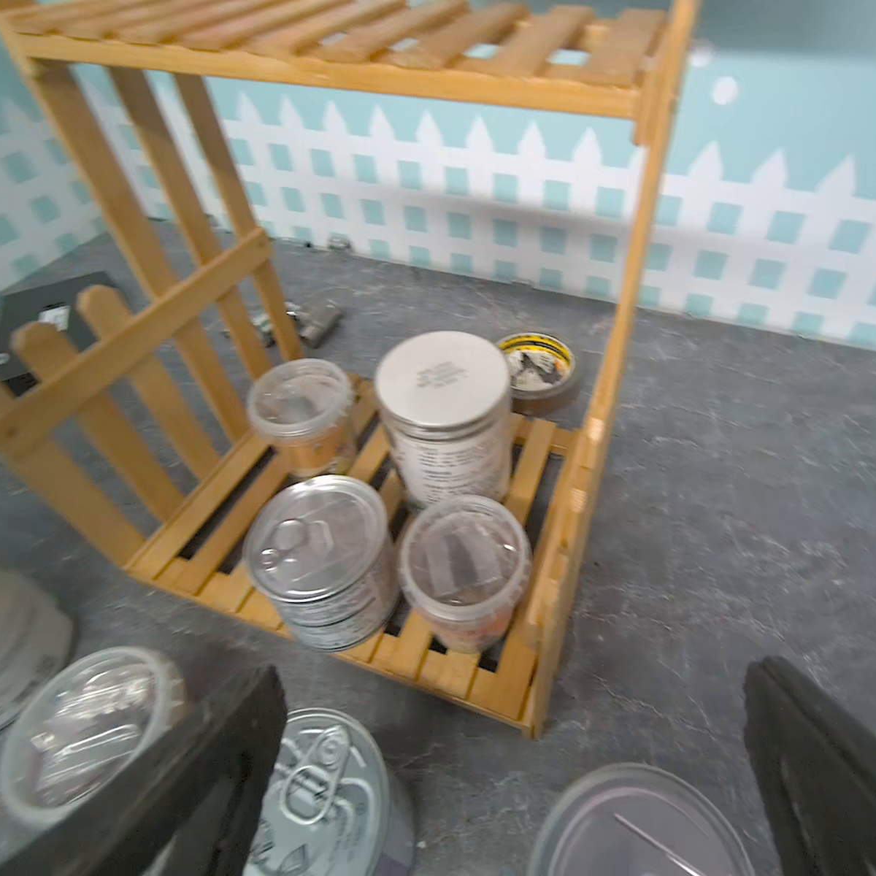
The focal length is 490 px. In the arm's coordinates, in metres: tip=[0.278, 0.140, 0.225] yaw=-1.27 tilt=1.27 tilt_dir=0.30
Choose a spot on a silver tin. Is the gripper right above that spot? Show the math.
Silver tin: at (320, 558)
Spot straight below the gripper: (512, 869)
Offset right in the image: about -0.107 m
Offset up in the image: about 0.115 m
Image right, in the arm's axes = (cos(yaw), sin(yaw)) = (cos(-1.27), sin(-1.27)) = (0.296, -0.955)
Image up, in the arm's axes = (-sin(yaw), cos(yaw)) = (0.955, 0.296)
Move = offset right * image right + offset up * image up = -0.107 * (0.296, -0.955) + 0.115 * (0.955, 0.296) = (0.078, 0.136) m
Target = tip + move = (0.278, 0.140) + (0.078, 0.136) = (0.356, 0.276) m
Length of the move = sqrt(0.078^2 + 0.136^2) = 0.157 m
Lined up (within 0.02 m)? 0.157 >= 0.02, so no
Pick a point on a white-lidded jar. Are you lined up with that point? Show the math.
White-lidded jar: at (442, 375)
Spot straight below the gripper: (512, 869)
Offset right in the image: about -0.045 m
Offset up in the image: about 0.209 m
Image right, in the arm's axes = (cos(yaw), sin(yaw)) = (cos(-1.27), sin(-1.27)) = (0.296, -0.955)
Image up, in the arm's axes = (-sin(yaw), cos(yaw)) = (0.955, 0.296)
Move = offset right * image right + offset up * image up = -0.045 * (0.296, -0.955) + 0.209 * (0.955, 0.296) = (0.186, 0.105) m
Target = tip + move = (0.278, 0.140) + (0.186, 0.105) = (0.464, 0.245) m
Length of the move = sqrt(0.186^2 + 0.105^2) = 0.214 m
Lined up (within 0.02 m)? 0.214 >= 0.02, so no
